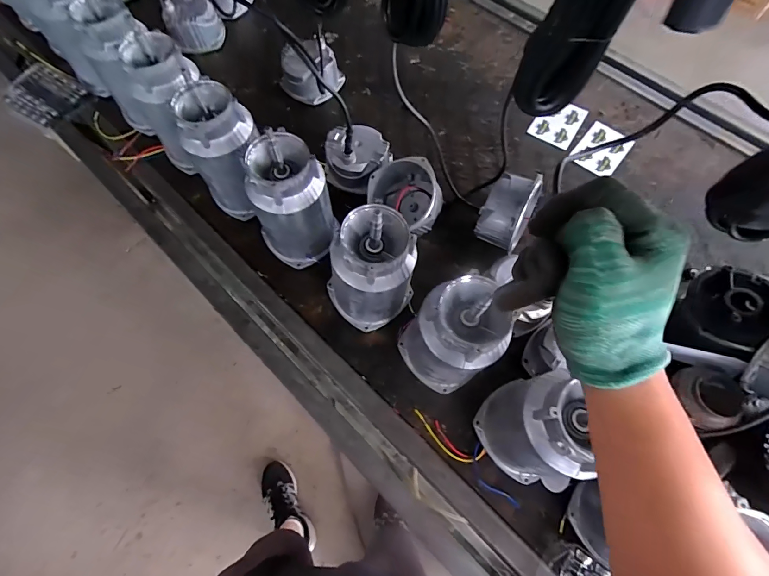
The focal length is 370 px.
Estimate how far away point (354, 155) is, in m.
0.702
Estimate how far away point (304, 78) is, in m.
0.800
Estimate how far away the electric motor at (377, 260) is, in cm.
56.8
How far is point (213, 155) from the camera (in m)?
0.591
